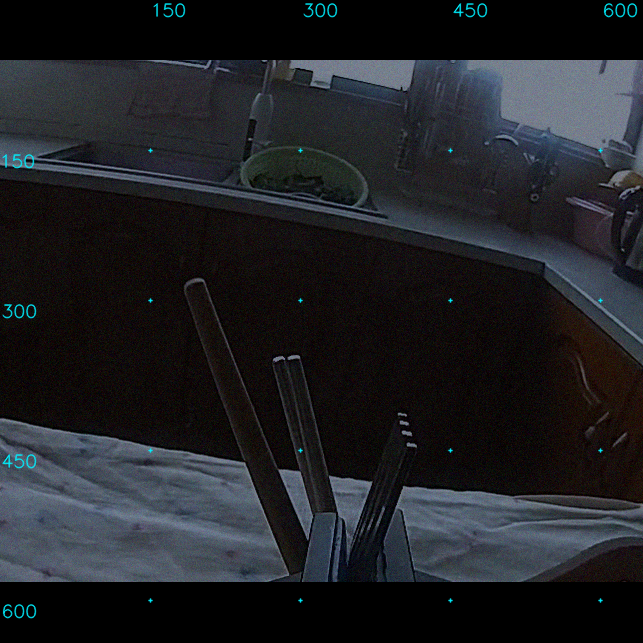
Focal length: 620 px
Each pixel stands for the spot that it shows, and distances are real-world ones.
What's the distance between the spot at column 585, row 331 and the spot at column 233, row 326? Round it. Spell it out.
two feet

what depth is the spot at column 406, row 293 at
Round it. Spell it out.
four feet

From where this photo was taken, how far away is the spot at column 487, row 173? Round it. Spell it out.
five feet

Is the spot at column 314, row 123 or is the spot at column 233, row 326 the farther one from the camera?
the spot at column 314, row 123

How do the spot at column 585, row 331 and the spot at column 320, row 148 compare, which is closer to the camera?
the spot at column 585, row 331

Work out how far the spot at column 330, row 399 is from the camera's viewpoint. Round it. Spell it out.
four feet

